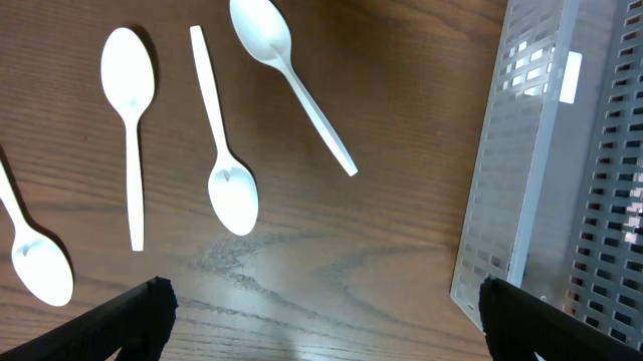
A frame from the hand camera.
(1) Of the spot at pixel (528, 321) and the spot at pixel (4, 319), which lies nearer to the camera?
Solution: the spot at pixel (528, 321)
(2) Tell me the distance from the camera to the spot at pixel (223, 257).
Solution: 266 millimeters
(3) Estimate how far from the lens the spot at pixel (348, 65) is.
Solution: 269 millimeters
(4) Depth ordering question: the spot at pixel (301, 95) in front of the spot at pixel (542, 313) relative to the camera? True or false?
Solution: false
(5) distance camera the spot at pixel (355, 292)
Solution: 281 millimeters
